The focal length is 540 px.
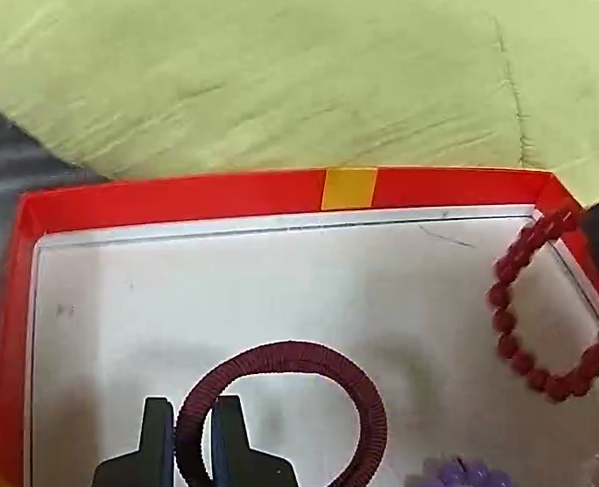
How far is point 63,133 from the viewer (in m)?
0.203

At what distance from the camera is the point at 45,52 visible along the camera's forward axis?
6.85 inches

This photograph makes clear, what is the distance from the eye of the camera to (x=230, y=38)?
199mm

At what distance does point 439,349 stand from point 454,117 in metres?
0.109

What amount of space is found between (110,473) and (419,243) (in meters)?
0.185

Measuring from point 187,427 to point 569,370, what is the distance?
0.173 meters

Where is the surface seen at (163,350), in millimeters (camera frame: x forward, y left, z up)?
(183, 47, -38)

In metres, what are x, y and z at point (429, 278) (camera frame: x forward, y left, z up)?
(0.230, -0.057, -0.015)

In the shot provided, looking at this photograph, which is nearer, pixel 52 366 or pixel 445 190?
pixel 52 366

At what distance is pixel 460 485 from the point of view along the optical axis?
0.166m

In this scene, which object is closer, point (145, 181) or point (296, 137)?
point (145, 181)

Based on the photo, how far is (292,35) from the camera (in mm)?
206

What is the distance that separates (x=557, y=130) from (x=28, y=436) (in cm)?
28.4

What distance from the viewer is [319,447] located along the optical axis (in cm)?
16.9

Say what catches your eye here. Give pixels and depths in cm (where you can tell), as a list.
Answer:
- red-rimmed tray [347, 188]: 23.9 cm
- maroon hair tie [316, 362]
- purple bead bracelet [491, 484]

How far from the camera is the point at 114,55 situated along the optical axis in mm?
187

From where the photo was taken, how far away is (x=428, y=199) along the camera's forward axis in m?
0.256

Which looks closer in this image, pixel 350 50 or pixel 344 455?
pixel 344 455
